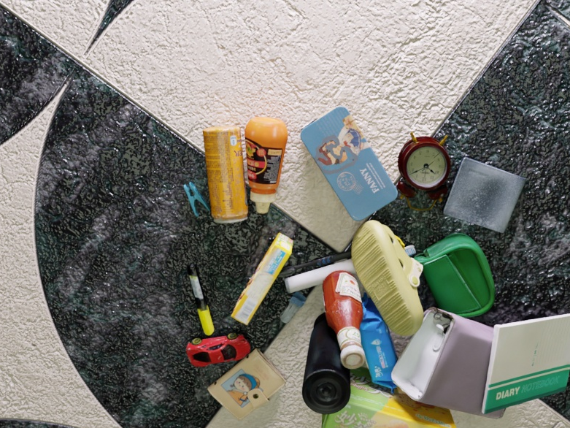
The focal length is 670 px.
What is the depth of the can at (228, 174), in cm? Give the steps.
Opposite edges: (221, 126), (230, 223)
Physical size across the line of sight ~ 15.2 cm
Size in the image = sqrt((230 - 221)**2 + (223 - 126)**2) = 97 px
Distance from the camera = focal length * physical size / size in the image = 670 * 15.2 / 97 = 105.0 cm
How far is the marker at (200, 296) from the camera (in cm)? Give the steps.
Opposite edges: (190, 265), (210, 336)
Physical size across the line of sight ~ 12.3 cm
Size in the image = sqrt((210 - 190)**2 + (336 - 265)**2) = 74 px
Distance from the camera = focal length * physical size / size in the image = 670 * 12.3 / 74 = 111.4 cm
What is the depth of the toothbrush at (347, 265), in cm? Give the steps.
Opposite edges: (286, 286), (414, 246)
Physical size across the line of sight ~ 22.2 cm
Size in the image = sqrt((414 - 286)**2 + (286 - 246)**2) = 134 px
Distance from the camera = focal length * physical size / size in the image = 670 * 22.2 / 134 = 111.0 cm
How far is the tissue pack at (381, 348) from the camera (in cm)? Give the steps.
Opposite edges: (366, 293), (391, 391)
Physical size across the line of sight ~ 16.6 cm
Size in the image = sqrt((391 - 366)**2 + (391 - 293)**2) = 101 px
Distance from the camera = focal length * physical size / size in the image = 670 * 16.6 / 101 = 110.1 cm
